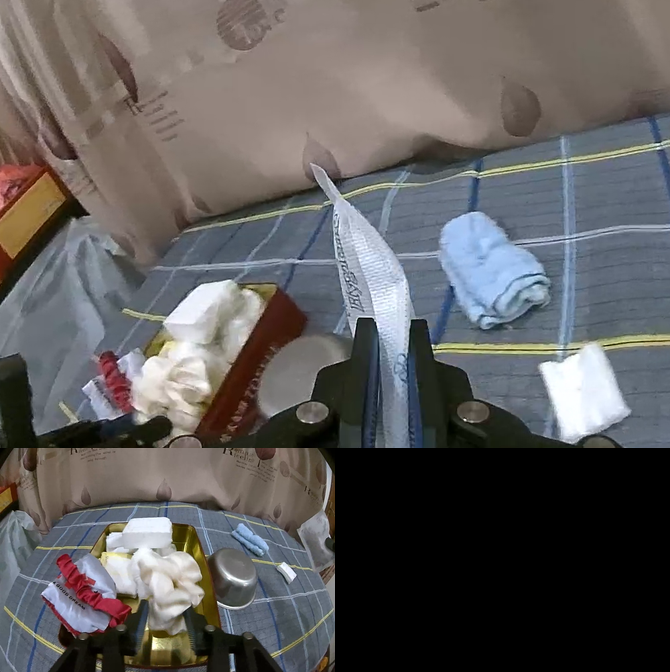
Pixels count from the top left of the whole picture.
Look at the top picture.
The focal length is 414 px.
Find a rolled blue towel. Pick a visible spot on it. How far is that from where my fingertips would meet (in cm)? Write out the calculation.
Where the fingertips would meet: at (394, 338), depth ≈ 12.9 cm
Rolled blue towel: at (493, 268), depth ≈ 30.8 cm
Ahead = object depth − fingertip depth = 30.8 − 12.9 = 17.9 cm
Right of the fingertips ≈ 7.8 cm
Down from the fingertips ≈ -0.3 cm
Straight-line distance = √(ahead² + right² + down²) = √(17.9² + 7.8² + (-0.3)²) = 19.5 cm
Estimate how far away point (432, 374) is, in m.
0.091
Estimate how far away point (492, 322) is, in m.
0.296
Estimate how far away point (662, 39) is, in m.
0.320
